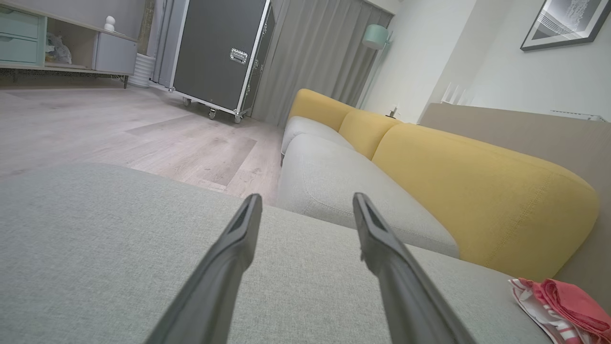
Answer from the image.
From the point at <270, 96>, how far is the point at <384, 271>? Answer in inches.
Straight line: 146.0 inches.
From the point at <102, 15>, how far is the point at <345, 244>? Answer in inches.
Straight line: 125.3 inches.
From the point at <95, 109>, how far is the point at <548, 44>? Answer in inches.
Straight line: 113.0 inches.
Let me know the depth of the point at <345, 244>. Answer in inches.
Its depth is about 15.2 inches.
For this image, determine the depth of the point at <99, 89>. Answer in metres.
I'd estimate 2.022 metres.
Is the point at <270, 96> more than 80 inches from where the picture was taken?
Yep
